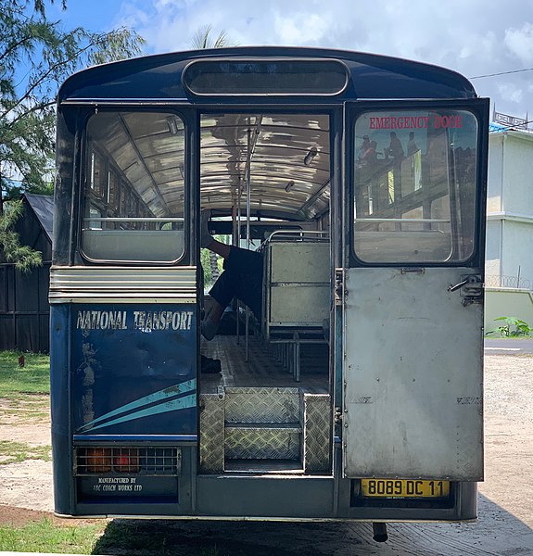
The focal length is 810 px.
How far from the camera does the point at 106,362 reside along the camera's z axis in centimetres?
481

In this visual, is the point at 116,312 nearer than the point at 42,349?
Yes

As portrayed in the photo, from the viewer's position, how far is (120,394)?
190 inches

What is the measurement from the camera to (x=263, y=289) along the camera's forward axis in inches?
265

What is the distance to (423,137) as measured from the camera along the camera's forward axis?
192 inches

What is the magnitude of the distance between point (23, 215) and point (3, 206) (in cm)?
81

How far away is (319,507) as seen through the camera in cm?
482

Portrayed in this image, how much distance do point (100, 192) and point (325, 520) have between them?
243 cm

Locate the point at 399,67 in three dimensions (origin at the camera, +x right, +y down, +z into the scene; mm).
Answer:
(804, -1271, 4887)

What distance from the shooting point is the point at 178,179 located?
206 inches

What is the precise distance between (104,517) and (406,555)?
7.62 feet

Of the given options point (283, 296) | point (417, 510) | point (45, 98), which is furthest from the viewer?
point (45, 98)

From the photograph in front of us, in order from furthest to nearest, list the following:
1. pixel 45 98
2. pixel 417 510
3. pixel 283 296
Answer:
pixel 45 98 → pixel 283 296 → pixel 417 510

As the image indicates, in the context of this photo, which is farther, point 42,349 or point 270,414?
point 42,349

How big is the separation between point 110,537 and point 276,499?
1.86 metres

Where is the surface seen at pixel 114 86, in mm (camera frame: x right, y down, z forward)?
(-913, -1150, 4871)

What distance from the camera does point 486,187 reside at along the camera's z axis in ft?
16.0

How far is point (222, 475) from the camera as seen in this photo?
4879 mm

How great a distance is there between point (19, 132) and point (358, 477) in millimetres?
16243

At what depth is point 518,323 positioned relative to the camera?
33750 millimetres

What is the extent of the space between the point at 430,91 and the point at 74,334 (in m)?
2.57

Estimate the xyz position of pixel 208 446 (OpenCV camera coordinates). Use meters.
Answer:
(-0.36, 1.03, 4.95)
